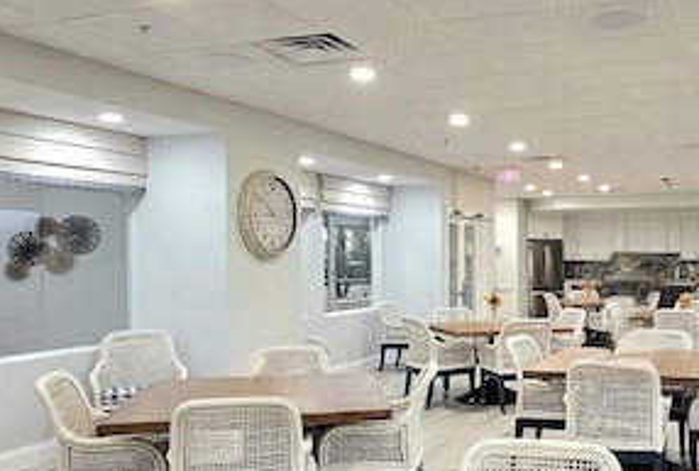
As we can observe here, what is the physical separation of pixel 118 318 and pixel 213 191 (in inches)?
57.7

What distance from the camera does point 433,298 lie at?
402 inches

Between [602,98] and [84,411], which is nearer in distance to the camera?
[84,411]

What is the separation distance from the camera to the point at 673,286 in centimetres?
1572

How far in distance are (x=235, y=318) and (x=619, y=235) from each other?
12.5m

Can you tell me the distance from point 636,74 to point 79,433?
156 inches

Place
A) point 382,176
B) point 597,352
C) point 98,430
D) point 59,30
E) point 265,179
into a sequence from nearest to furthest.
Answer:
point 98,430, point 59,30, point 597,352, point 265,179, point 382,176

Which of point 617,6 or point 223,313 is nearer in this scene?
point 617,6

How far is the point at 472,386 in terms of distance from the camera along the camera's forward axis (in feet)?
24.8

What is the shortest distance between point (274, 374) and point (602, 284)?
13.5 meters

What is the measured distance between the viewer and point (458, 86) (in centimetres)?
551

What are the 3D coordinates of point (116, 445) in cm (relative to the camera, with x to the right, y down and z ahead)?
(-98, 92, 352)

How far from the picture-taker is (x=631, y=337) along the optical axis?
568 centimetres

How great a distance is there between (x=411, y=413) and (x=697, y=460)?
245 centimetres

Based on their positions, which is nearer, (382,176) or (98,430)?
(98,430)

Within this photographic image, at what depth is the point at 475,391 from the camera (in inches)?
298

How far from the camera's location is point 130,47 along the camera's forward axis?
4926 mm

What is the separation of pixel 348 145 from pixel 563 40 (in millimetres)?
3966

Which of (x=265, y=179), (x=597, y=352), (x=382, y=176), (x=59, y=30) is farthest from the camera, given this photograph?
(x=382, y=176)

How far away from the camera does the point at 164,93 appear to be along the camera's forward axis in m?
5.85

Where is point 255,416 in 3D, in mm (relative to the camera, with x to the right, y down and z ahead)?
(-341, 702, 3004)

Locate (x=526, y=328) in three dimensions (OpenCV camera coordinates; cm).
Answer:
(164, 86, 673)

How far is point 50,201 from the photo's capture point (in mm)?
7000
